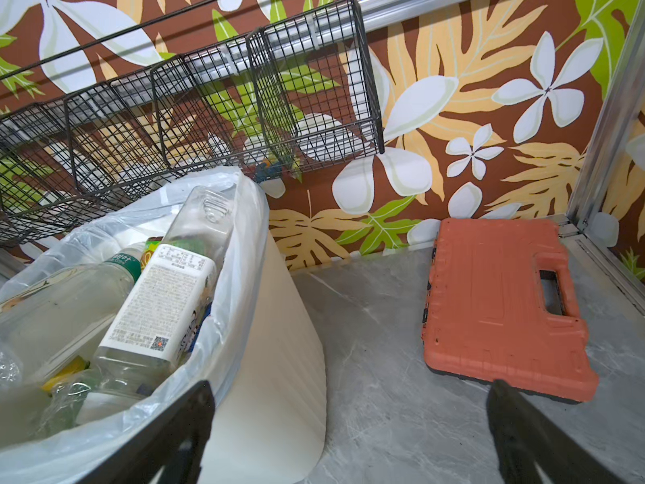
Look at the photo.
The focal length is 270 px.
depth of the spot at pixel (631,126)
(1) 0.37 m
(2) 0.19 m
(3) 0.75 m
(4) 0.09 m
(1)
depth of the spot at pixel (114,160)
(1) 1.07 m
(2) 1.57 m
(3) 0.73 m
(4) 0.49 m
(4)
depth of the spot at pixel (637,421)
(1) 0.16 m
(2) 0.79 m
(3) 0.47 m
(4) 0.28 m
(4)
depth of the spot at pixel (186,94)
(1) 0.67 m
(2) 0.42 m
(2)
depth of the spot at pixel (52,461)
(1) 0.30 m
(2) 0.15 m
(2)
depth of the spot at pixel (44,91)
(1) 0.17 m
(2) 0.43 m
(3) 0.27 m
(2)
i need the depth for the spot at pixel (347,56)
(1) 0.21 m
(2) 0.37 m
(2)
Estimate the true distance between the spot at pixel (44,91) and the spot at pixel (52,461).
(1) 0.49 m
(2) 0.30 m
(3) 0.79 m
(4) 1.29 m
(1)
